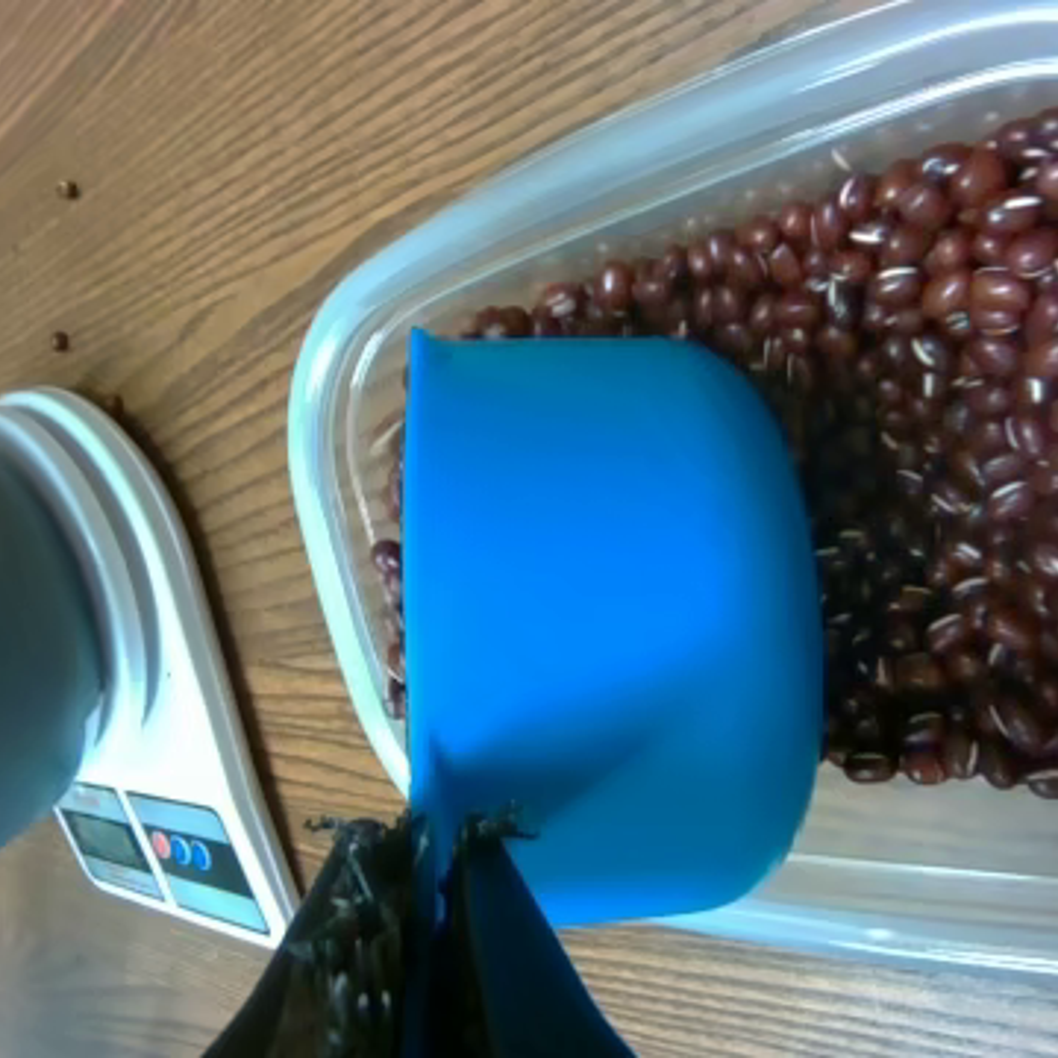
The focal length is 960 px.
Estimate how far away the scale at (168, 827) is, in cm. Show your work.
True size: about 21.9 cm
Edges: (34, 389), (198, 923)
Size in pixels = sqrt((198 - 34)^2 + (923 - 389)^2) = 559 px
Distance = focal length * true size / size in pixels = 960 * 21.9 / 559 = 37.6 cm
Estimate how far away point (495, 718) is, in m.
0.101
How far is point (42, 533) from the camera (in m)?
0.305
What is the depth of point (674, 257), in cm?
15.5
